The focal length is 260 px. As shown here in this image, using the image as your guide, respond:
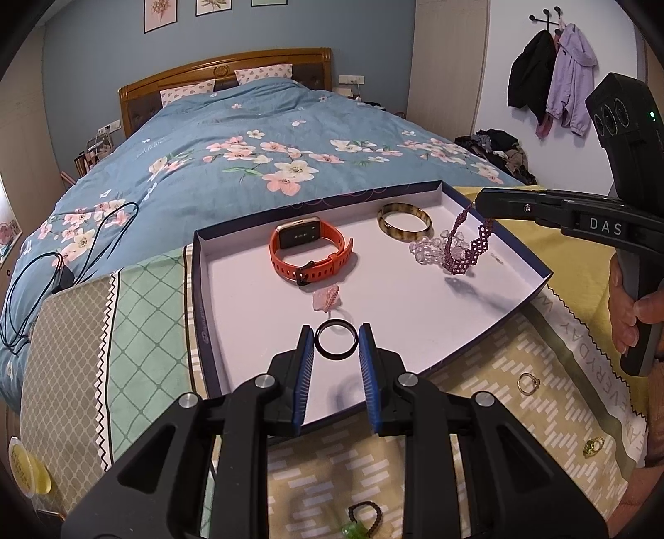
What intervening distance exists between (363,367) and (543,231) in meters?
0.37

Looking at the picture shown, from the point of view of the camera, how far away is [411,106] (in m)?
2.17

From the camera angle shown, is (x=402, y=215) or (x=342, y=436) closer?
(x=342, y=436)

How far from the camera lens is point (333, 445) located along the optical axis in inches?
4.80

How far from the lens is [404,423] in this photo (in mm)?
65

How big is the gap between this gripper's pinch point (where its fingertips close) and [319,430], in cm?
6.3

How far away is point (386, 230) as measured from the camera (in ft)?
0.85

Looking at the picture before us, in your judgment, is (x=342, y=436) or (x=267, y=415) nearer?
(x=267, y=415)

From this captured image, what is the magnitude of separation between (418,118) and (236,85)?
172.3 cm

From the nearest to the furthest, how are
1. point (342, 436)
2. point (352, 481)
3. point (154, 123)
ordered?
point (352, 481) → point (342, 436) → point (154, 123)

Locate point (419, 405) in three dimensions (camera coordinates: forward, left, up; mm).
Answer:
(65, -25, -41)

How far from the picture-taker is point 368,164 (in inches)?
23.52

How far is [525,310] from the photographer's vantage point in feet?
0.63

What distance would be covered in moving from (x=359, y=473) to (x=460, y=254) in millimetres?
194

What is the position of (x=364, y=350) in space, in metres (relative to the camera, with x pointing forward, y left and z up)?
(0.101, -0.012, -0.034)

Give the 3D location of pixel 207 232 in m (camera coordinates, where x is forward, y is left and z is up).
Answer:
(0.216, 0.118, 0.032)

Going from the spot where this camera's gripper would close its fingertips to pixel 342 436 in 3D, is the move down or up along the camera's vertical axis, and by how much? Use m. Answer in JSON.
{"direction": "down", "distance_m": 0.065}

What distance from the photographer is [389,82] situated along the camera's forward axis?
6.544 feet

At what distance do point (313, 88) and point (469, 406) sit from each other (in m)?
2.26

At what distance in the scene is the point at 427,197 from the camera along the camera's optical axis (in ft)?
1.00

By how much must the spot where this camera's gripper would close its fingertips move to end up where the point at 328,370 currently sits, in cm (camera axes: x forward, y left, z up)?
(2.7, 0.4, -3.3)

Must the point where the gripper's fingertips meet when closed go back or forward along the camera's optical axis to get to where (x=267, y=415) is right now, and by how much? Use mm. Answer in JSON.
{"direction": "back", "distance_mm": 64}

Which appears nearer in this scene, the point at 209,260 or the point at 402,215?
the point at 209,260

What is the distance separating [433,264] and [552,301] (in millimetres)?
150

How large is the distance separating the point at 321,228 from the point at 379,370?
171 mm

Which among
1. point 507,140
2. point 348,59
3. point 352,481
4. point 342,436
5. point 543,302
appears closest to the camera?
point 352,481

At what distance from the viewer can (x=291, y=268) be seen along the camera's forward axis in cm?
20.0
